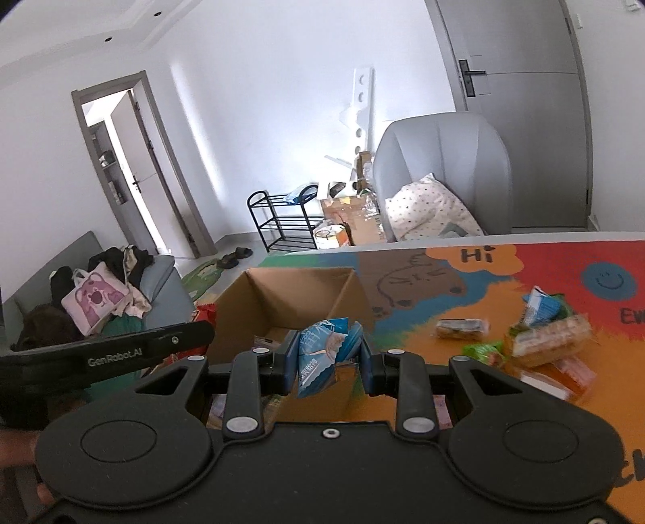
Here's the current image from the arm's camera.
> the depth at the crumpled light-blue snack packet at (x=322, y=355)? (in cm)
Approximately 12 cm
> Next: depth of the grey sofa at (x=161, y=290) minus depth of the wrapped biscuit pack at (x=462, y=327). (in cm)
Approximately 120 cm
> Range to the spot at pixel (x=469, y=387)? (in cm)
Approximately 7 cm
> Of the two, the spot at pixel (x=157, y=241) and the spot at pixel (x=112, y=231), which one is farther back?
The spot at pixel (x=157, y=241)
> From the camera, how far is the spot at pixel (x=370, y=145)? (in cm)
Approximately 181 cm
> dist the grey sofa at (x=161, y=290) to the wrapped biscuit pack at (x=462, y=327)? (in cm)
Approximately 163 cm
